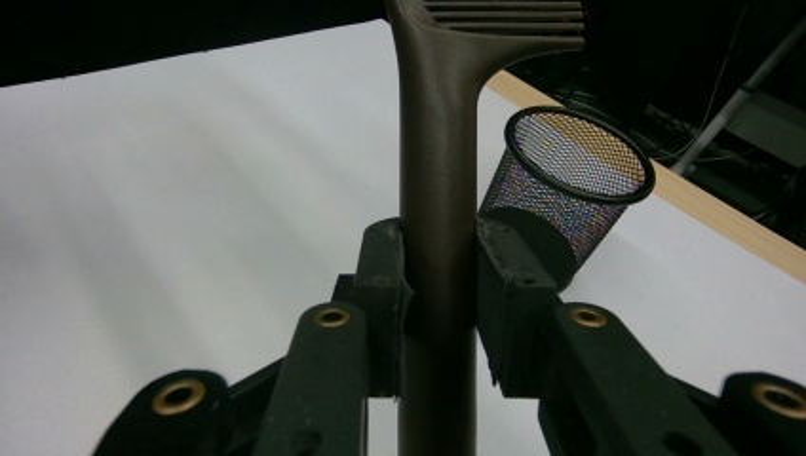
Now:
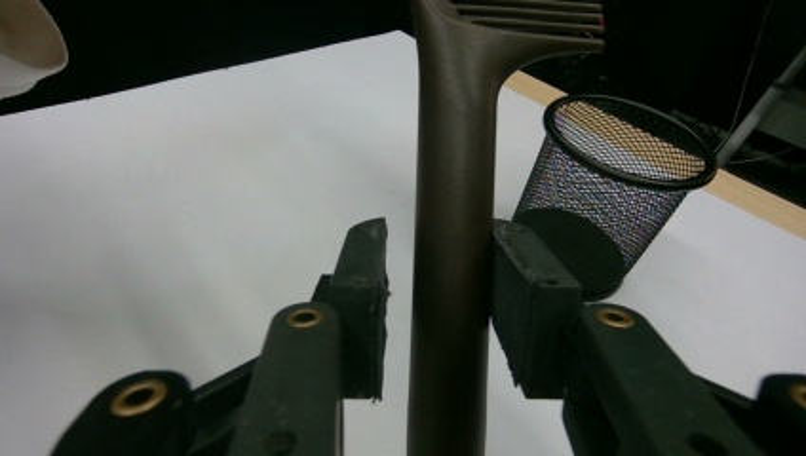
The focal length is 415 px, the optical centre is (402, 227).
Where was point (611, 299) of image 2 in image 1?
[560, 295]
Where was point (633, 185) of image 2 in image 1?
[578, 198]
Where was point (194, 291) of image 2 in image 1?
[173, 277]
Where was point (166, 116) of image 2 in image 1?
[145, 100]
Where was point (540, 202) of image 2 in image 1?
[503, 202]
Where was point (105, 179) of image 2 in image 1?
[84, 163]
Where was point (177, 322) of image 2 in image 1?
[157, 306]
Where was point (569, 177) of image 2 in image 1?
[524, 186]
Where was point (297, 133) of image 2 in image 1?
[276, 123]
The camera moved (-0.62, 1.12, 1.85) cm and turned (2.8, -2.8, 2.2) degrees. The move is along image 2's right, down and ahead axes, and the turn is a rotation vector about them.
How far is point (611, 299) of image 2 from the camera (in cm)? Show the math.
Match in image 1: (560, 295)
Lens distortion: small
Without the rotation = (560, 295) rotated by (-2.8, 2.8, -2.2) degrees = (588, 311)
Parallax in x = 588 - 611 = -23 px
Pixels from centre = 588 - 402 = 186 px
Depth = (focal length * move right - pixels from centre * move ahead) / parallax = (415 * (-0.62) - 186 * 1.85) / (-23) = (-257.3 - 344.1) / (-23) = -601.4 / (-23) = 26.1 cm
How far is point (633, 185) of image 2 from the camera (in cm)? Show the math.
Match in image 1: (578, 198)
Lens distortion: small
Without the rotation = (578, 198) rotated by (-2.8, 2.8, -2.2) degrees = (601, 211)
Parallax in x = 601 - 633 = -32 px
Pixels from centre = 601 - 402 = 199 px
Depth = (focal length * move right - pixels from centre * move ahead) / parallax = (415 * (-0.62) - 199 * 1.85) / (-32) = (-257.3 - 368.15) / (-32) = -625.45 / (-32) = 19.5 cm
